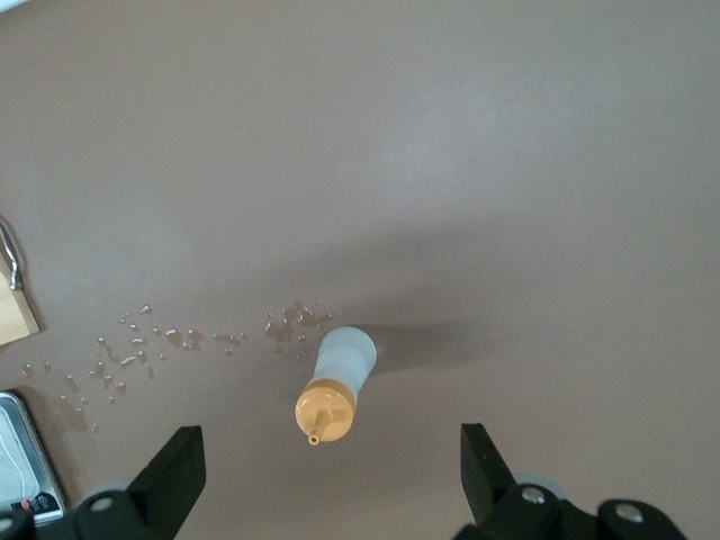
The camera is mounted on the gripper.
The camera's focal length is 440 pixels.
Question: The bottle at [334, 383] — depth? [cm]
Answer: 40.2 centimetres

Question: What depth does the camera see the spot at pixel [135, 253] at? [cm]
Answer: 55.7 centimetres

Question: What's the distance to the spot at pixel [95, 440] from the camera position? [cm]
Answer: 61.4 centimetres

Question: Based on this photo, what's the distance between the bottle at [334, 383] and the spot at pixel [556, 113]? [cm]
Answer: 36.9 centimetres

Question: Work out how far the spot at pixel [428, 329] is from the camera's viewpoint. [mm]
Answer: 530 millimetres

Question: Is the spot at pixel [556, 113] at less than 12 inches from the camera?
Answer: No

